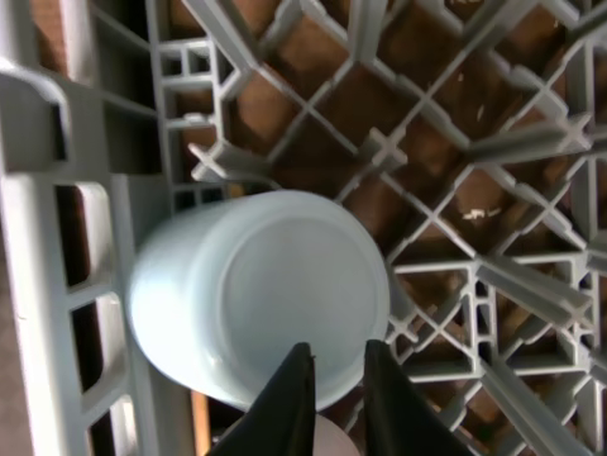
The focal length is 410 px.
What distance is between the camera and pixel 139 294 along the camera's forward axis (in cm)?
15.2

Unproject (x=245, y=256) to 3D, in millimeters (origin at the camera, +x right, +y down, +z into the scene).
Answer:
(-16, 8, 116)

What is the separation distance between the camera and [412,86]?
183 millimetres

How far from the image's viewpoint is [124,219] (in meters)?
0.16

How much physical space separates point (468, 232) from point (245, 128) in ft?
0.41

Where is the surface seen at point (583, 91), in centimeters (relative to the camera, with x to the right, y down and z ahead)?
(12.9, -6.3, 17.9)

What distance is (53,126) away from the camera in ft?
0.45

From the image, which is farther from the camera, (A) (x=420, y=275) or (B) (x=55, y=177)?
(A) (x=420, y=275)

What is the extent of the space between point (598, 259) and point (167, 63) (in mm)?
219

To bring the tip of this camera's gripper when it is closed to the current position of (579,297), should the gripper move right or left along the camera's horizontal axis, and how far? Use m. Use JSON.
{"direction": "right", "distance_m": 0.075}

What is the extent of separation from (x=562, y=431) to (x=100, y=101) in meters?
0.20

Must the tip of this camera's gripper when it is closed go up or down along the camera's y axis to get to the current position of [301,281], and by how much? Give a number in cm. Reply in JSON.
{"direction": "up", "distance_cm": 1.9}

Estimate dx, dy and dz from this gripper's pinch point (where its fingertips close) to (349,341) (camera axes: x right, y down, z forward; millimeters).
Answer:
(8, -1, 27)

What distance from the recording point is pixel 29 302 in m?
0.12

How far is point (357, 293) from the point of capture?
4.90 inches

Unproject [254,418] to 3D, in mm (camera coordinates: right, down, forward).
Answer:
(-8, 31, 68)

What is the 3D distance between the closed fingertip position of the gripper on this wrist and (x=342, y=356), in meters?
0.03

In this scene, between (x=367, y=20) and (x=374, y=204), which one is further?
(x=374, y=204)

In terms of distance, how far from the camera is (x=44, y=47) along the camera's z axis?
0.21 m

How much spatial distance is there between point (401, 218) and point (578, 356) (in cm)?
10.7

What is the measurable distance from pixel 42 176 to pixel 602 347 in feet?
0.80

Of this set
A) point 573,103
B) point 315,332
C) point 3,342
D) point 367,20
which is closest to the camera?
point 315,332

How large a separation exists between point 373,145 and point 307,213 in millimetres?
28

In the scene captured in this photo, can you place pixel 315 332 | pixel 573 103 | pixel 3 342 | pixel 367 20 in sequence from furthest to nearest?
pixel 3 342 → pixel 573 103 → pixel 367 20 → pixel 315 332

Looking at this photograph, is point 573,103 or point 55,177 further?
point 573,103

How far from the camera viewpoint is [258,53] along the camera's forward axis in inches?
7.32

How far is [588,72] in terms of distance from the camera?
17.7 centimetres
